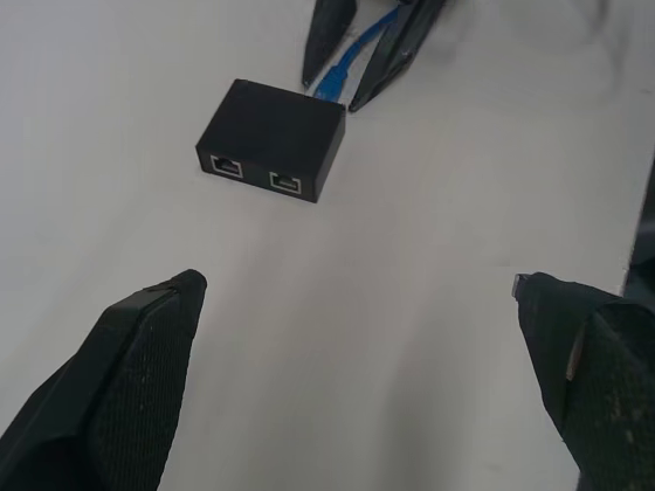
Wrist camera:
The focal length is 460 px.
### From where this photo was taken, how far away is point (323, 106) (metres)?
Approx. 0.207 metres.

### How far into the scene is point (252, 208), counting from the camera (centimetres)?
Approx. 20.3 centimetres.

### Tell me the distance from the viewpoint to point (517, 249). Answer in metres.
Approx. 0.194 metres.

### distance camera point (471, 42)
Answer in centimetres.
Approx. 24.9 centimetres.

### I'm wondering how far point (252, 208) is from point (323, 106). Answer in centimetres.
Approx. 5.5 centimetres.

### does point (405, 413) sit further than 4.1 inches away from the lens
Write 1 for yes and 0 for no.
1

